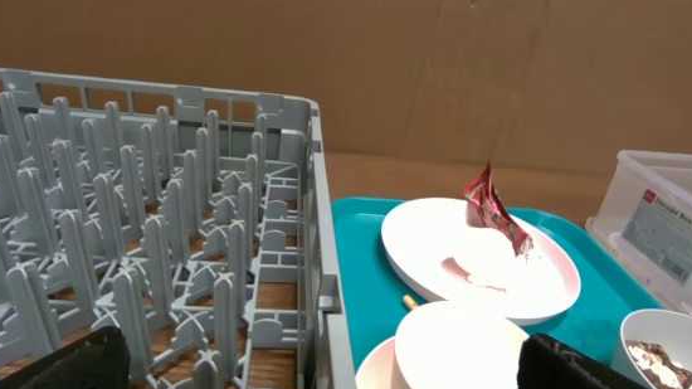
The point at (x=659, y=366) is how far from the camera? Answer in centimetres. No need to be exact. About 29cm.
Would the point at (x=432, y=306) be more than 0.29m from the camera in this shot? No.
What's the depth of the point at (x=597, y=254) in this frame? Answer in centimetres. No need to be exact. About 45cm.
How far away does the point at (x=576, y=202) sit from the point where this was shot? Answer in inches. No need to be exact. About 23in.
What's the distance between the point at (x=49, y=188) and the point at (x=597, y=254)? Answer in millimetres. About 564mm.
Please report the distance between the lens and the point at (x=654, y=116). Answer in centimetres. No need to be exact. About 65cm.
